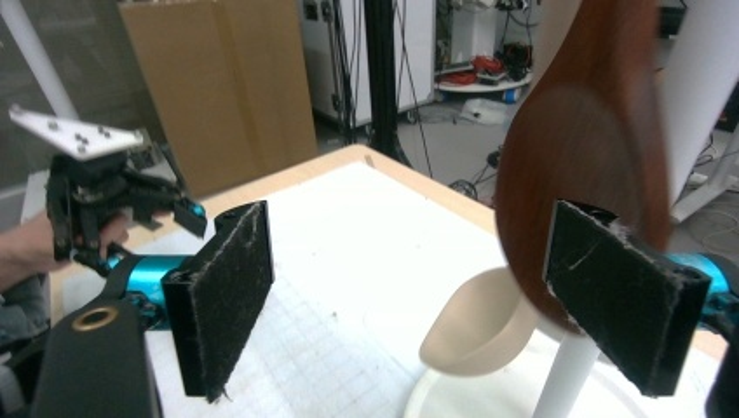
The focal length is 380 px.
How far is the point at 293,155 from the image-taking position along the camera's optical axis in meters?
2.17

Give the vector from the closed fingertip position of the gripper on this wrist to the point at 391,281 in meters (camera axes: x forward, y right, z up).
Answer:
(0.357, 0.018, -0.084)

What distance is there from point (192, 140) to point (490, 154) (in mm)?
1582

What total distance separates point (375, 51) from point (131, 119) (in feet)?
5.68

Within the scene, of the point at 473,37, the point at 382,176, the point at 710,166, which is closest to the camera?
the point at 382,176

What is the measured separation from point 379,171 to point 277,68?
143.7 centimetres

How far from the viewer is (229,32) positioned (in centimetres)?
171.0

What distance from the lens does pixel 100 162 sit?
0.34 metres

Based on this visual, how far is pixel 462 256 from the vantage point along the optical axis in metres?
0.50

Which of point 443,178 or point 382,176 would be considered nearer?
point 382,176

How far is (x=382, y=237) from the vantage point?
54.3cm

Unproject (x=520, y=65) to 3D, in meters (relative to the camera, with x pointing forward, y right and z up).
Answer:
(3.006, 1.198, 1.139)

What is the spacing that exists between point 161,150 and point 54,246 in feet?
7.08

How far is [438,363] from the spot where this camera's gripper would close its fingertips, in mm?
134

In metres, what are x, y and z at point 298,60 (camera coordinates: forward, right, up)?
(1.951, -0.366, 0.764)

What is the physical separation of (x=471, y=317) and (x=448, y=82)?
2.85 metres

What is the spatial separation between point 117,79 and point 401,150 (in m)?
1.75

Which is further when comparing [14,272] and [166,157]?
[166,157]

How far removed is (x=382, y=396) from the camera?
34.8cm

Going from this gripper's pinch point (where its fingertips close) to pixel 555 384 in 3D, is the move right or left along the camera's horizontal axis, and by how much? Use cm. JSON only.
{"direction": "right", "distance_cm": 10.5}

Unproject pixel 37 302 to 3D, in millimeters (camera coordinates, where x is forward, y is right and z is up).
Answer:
(389, -344, -97)

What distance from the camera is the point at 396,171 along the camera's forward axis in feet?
2.38

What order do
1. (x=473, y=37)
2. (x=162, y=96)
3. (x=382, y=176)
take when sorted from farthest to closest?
(x=473, y=37) → (x=162, y=96) → (x=382, y=176)

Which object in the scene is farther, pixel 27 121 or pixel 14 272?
pixel 14 272

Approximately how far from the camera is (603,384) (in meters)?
0.33

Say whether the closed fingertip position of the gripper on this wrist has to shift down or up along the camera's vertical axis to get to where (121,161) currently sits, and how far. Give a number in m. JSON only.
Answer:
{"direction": "up", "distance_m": 0.052}

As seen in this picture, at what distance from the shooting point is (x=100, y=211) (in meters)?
0.35
